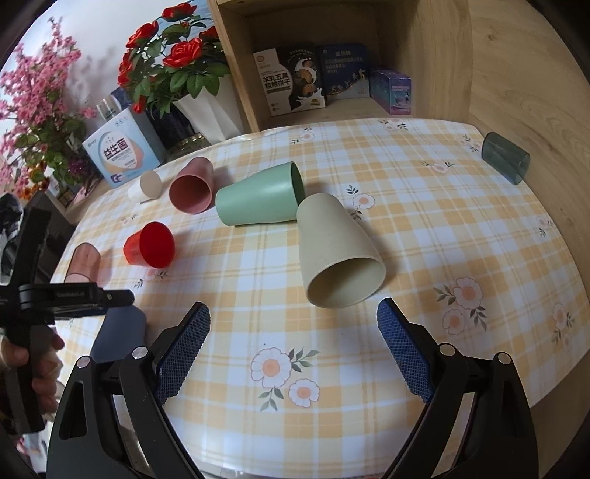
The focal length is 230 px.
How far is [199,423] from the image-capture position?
0.161 metres

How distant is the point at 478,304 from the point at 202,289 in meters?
0.319

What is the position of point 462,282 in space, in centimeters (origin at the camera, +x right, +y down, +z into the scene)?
(18.7, 4.1, 19.4)

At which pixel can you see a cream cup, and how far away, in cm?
(335,251), 17.3 cm

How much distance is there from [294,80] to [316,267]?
24.57 inches

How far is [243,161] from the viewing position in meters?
0.433

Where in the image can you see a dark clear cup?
(505, 157)

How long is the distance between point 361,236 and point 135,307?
0.264 metres

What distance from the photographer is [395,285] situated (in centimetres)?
21.5

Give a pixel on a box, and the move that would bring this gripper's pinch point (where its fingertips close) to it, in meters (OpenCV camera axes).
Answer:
[125, 151], offset (-0.553, -0.348, 0.434)

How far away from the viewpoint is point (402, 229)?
255 millimetres

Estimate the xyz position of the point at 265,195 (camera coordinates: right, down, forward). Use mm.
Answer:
(-29, -57, 259)

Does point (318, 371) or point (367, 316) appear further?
point (367, 316)

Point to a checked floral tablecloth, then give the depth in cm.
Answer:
(442, 235), 23.6 cm

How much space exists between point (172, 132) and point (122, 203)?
0.345 meters

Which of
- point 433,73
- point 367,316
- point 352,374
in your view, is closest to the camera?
point 352,374

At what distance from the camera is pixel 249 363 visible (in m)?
0.197

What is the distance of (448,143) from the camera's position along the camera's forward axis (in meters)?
0.357

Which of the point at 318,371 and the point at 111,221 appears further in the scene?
the point at 111,221

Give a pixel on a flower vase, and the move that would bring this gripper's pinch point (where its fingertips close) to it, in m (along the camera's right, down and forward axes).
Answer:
(207, 107), offset (-0.192, -0.349, 0.295)

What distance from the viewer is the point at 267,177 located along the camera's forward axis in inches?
10.20

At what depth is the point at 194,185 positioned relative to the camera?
37.6 cm
